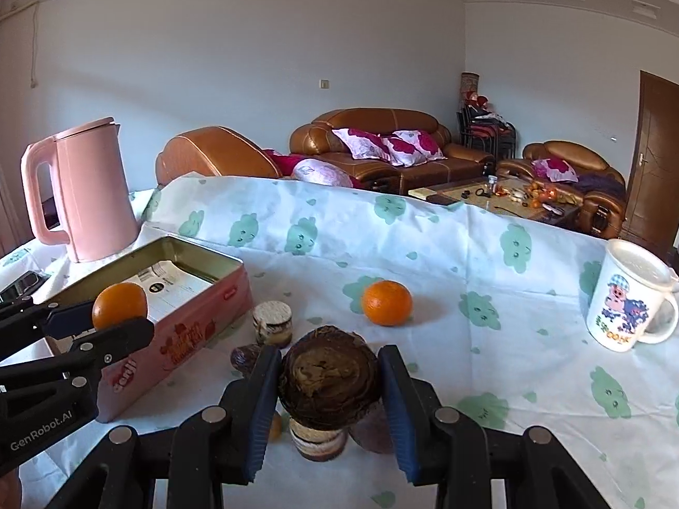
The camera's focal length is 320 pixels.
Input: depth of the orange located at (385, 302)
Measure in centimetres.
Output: 27.8 centimetres.
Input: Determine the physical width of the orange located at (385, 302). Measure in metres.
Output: 0.047 metres.
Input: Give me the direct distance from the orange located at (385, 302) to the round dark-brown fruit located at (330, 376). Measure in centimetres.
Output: 18.5 centimetres.
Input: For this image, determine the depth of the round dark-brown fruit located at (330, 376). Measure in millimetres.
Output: 100 millimetres.
